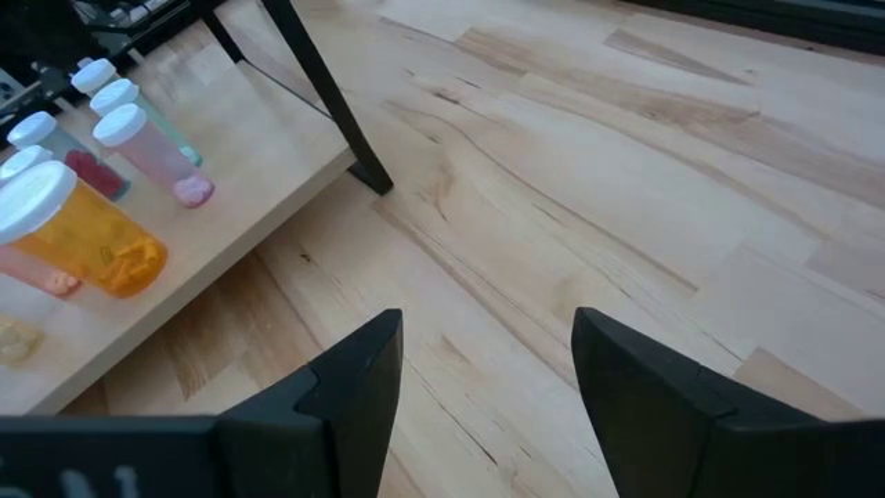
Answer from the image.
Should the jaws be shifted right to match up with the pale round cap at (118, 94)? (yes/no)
No.
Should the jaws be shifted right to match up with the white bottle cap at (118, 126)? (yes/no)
No.
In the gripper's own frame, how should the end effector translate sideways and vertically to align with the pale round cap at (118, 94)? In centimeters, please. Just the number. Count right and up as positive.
(-19.9, 4.9)
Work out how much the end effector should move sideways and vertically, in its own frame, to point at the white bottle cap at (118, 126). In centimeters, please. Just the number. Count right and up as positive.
(-18.2, 3.4)
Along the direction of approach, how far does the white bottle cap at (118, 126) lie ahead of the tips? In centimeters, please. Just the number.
14.7
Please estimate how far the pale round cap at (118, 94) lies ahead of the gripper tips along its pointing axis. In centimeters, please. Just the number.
17.6
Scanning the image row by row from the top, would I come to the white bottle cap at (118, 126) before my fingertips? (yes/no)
Yes.
